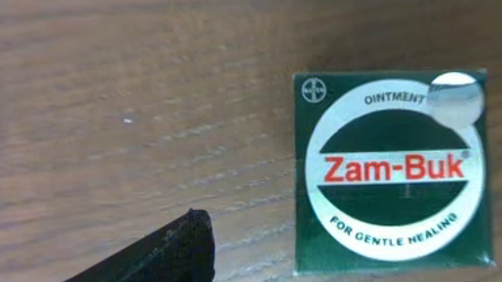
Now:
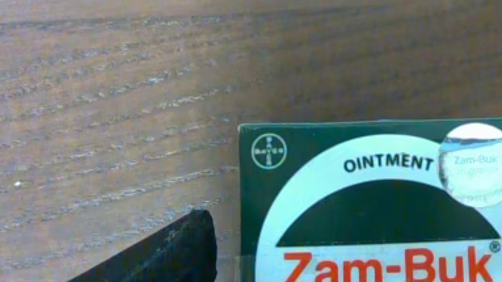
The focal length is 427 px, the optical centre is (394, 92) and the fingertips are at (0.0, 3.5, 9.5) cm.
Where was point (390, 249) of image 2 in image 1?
[395, 155]
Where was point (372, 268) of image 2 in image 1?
[383, 167]
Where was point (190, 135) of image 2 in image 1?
[250, 88]
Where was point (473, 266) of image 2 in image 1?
[451, 167]
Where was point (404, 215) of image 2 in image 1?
[404, 133]
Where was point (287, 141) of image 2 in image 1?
[326, 83]
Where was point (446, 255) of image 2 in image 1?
[432, 159]
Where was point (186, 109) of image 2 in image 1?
[247, 69]
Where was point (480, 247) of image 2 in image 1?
[456, 154]
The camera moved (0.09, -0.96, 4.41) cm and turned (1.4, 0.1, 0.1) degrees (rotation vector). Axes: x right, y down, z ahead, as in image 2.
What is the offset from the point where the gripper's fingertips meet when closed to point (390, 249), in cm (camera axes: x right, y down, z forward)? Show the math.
Match in image 1: (395, 155)
Lens distortion: small
With the camera's turn undone = (395, 155) rotated by (-1.4, -0.1, -0.1) degrees = (394, 166)
Parallax in y = 166 - 249 = -83 px
Pixels from centre = 166 - 92 = 74 px
Depth = (focal length * move down - pixels from centre * move ahead) / parallax = (427 * (-0.96) - 74 * 4.41) / (-83) = (-409.92 - 326.34) / (-83) = -736.26 / (-83) = 8.9 cm
Right of the camera = (x - centre x) * depth / focal length = (390 - 394) * 8.9 / 427 = -0.1 cm
Down from the camera = (y - centre y) * depth / focal length = (249 - 92) * 8.9 / 427 = 3.3 cm
From the fingertips = (right, down, depth) - fingertips = (-0.1, 3.3, 8.9) - (0.0, 3.5, 9.5) = (-0.1, -0.2, -0.6) cm
Between the fingers? yes
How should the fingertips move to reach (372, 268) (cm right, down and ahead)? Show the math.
Match in image 1: (383, 167)
Lens distortion: small
With the camera's turn undone = (383, 167) rotated by (-1.4, -0.1, -0.1) degrees = (382, 178)
Parallax in y = 178 - 268 = -90 px
Pixels from centre = 178 - 92 = 86 px
Depth = (focal length * move down - pixels from centre * move ahead) / parallax = (427 * (-0.96) - 86 * 4.41) / (-90) = (-409.92 - 379.26) / (-90) = -789.18 / (-90) = 8.8 cm
Right of the camera = (x - centre x) * depth / focal length = (372 - 394) * 8.8 / 427 = -0.5 cm
Down from the camera = (y - centre y) * depth / focal length = (268 - 92) * 8.8 / 427 = 3.6 cm
From the fingertips = (right, down, depth) - fingertips = (-0.5, 3.6, 8.8) - (0.0, 3.5, 9.5) = (-0.5, 0.1, -0.7) cm
Between the fingers? yes
